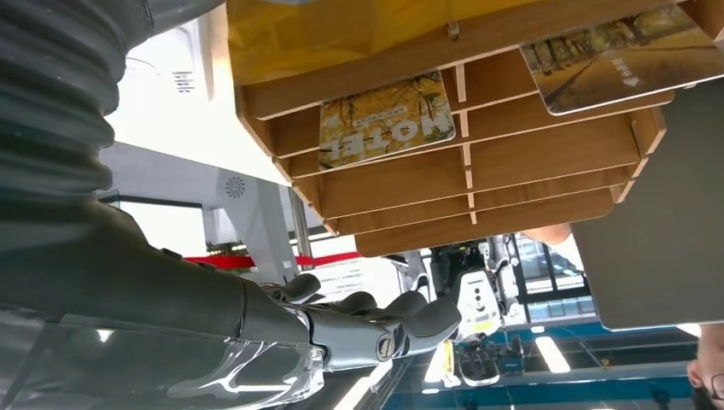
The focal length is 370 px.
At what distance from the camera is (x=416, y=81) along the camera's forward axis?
15.7cm

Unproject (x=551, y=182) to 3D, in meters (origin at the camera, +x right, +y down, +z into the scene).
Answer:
(0.130, -0.018, 0.249)

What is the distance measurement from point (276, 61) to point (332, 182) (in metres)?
0.102

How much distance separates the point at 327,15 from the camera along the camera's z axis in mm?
168

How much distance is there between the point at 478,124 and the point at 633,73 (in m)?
0.076

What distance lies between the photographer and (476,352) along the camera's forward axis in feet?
6.953

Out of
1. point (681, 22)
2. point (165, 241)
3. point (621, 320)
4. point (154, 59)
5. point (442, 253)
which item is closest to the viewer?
point (681, 22)

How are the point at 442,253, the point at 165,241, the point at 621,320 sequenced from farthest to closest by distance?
the point at 165,241 → the point at 442,253 → the point at 621,320

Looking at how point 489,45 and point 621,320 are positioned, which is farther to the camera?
point 621,320

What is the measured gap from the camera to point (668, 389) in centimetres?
325.1

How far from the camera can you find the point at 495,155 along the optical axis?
0.778 feet

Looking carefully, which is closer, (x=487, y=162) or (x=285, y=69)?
(x=285, y=69)

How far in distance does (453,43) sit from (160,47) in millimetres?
146

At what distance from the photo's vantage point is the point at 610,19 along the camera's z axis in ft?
0.460

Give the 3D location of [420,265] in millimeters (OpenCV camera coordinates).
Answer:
(331, 308, 2040)

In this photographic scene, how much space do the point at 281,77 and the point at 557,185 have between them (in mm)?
193

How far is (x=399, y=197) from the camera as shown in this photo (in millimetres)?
245

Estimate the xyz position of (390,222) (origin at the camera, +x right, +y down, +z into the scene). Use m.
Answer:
(0.022, 0.010, 0.271)

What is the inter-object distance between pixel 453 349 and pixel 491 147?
207.4 cm

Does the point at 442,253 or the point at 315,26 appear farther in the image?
the point at 442,253

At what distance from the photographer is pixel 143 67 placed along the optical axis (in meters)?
0.202

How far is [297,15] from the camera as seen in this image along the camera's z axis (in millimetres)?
171

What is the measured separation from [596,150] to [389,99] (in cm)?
14.9
